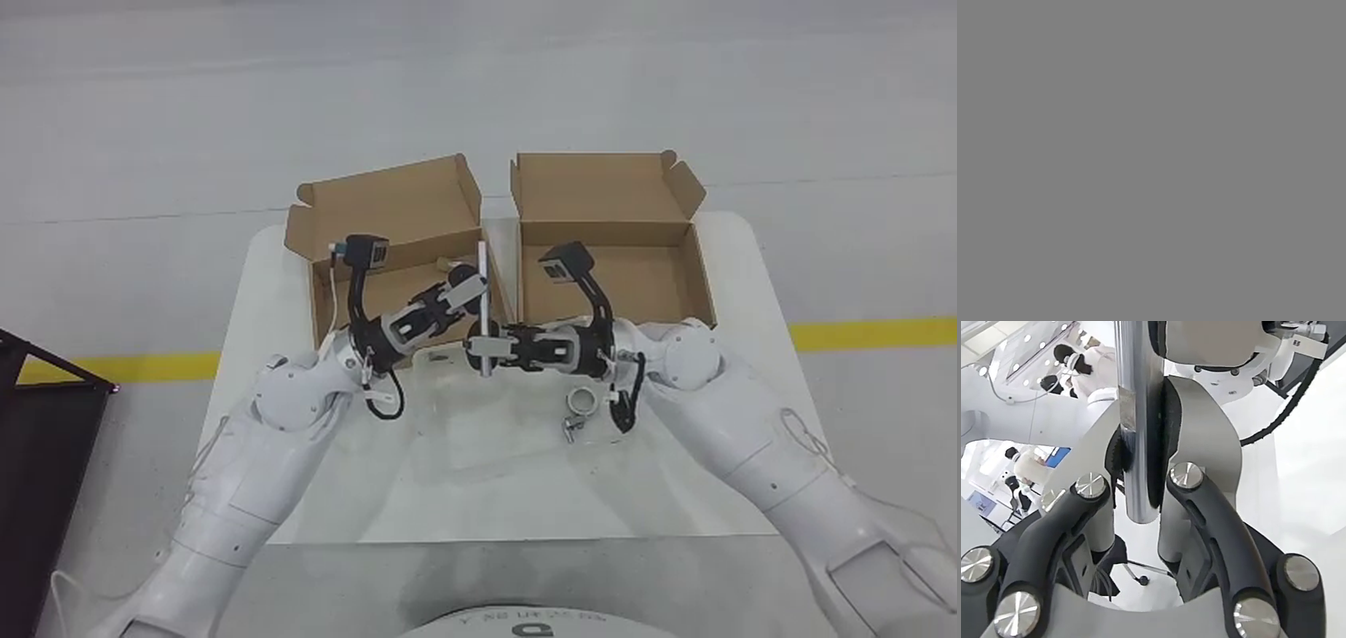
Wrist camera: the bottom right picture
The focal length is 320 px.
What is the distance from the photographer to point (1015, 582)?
0.070 meters

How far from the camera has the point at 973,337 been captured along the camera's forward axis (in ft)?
14.168

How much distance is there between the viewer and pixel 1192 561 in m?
0.090

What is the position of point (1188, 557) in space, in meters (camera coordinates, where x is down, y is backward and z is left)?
(0.020, -0.092, -0.009)

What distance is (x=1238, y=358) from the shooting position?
0.095m

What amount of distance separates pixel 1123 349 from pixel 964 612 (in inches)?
2.88

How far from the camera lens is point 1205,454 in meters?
0.096

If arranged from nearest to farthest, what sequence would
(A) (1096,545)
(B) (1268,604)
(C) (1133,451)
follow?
(B) (1268,604) < (A) (1096,545) < (C) (1133,451)

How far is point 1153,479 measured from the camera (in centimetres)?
12.4

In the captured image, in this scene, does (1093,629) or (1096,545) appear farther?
(1096,545)

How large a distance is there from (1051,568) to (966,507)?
34.6 cm

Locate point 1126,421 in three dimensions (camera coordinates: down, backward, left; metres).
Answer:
(-0.019, -0.110, 0.010)

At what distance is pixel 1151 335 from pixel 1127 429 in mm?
35

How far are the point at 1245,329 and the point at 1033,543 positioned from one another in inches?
3.16

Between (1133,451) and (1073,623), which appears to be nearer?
(1073,623)

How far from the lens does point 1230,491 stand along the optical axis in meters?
0.096

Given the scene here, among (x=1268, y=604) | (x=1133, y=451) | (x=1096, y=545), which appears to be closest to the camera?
(x=1268, y=604)

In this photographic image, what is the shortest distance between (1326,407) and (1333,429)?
5.5cm

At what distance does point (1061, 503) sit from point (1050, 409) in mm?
421

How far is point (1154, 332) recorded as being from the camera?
8.9 cm

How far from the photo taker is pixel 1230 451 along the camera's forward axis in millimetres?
97

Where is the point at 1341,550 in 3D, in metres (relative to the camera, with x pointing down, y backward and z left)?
(0.078, -0.371, -0.201)

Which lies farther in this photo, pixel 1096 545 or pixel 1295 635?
pixel 1096 545
